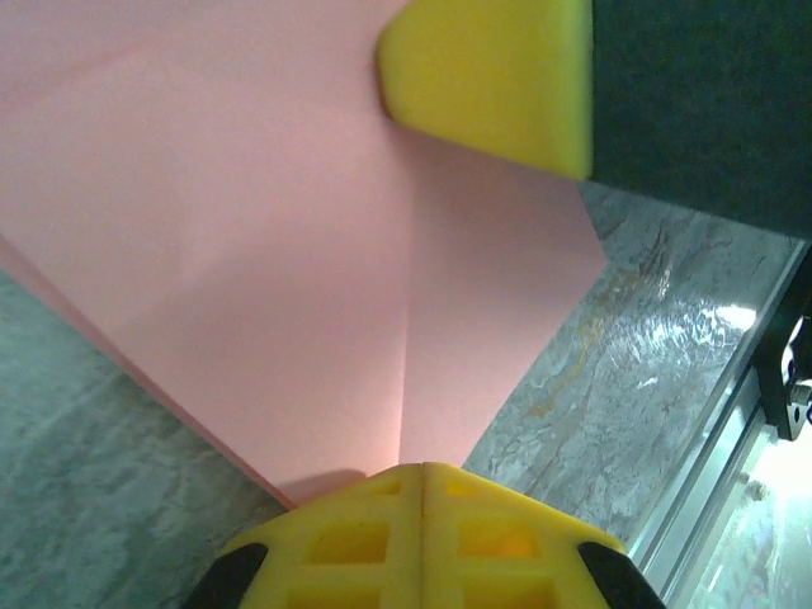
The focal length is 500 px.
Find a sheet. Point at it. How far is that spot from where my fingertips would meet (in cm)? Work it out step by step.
Where the fingertips would meet: pixel (419, 492), depth ~ 9.3 cm
Sheet: pixel (317, 254), depth ~ 8.5 cm
Forward = object depth - fingertip depth = 8.5 - 9.3 = -0.8 cm
Right of the fingertips ~ -1.7 cm
Down from the fingertips ~ -4.4 cm
Distance = sqrt(forward**2 + right**2 + down**2) = sqrt((-0.8)**2 + (-1.7)**2 + (-4.4)**2) = 4.8 cm
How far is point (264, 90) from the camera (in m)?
0.075
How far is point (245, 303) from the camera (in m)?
0.078
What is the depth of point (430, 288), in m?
0.102
